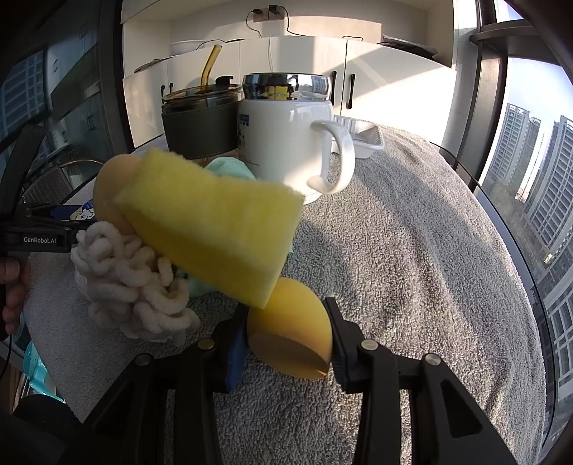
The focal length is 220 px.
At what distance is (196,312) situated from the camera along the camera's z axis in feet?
0.405

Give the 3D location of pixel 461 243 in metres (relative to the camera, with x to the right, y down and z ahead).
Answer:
(0.178, -0.005, 0.173)

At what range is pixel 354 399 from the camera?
0.089 m

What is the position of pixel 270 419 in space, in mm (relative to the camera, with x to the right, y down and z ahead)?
(-8, 83, 83)

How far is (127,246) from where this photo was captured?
0.073 metres

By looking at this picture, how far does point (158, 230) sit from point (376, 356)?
0.091 m

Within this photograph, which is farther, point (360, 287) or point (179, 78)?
point (179, 78)

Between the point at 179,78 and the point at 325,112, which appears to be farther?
the point at 179,78

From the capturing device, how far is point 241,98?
0.574 feet

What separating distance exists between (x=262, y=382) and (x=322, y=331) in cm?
4.6

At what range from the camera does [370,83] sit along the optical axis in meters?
0.531

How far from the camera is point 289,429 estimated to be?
78 millimetres

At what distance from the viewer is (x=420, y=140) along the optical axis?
0.475 meters

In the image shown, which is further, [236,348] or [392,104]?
[392,104]

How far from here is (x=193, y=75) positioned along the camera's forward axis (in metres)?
0.643

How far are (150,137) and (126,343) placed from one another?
123.5 centimetres

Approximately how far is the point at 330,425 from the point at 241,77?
3.061 ft
